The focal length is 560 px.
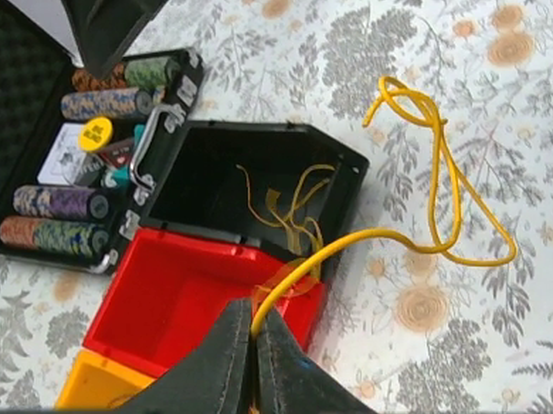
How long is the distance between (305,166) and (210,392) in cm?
46.0

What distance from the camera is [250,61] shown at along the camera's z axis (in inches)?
26.85

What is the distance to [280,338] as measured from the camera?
11.3 cm

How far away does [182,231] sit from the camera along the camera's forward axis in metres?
0.486

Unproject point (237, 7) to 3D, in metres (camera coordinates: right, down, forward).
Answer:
(-0.052, -0.260, 0.748)

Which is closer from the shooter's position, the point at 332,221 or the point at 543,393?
the point at 543,393

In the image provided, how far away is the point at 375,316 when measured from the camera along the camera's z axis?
455 millimetres

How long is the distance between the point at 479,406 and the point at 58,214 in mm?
495

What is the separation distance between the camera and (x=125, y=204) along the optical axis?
60.2cm

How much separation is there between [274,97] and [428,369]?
0.349 meters

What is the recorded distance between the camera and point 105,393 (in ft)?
1.569

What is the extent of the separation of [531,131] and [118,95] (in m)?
0.468

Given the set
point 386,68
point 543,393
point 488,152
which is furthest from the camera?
point 386,68

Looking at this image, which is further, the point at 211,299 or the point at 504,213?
the point at 211,299

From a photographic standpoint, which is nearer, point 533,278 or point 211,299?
point 533,278

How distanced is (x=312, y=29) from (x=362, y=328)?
0.369m

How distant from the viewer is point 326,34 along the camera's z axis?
64.4 centimetres

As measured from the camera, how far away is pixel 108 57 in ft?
1.028

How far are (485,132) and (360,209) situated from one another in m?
0.126

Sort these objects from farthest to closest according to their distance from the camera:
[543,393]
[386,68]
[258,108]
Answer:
[258,108]
[386,68]
[543,393]

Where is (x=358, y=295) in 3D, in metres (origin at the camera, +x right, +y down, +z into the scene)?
(0.069, 0.076, 0.471)

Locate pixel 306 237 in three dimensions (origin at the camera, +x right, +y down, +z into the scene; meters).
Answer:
(0.028, 0.028, 0.512)

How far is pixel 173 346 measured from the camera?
52.6 cm
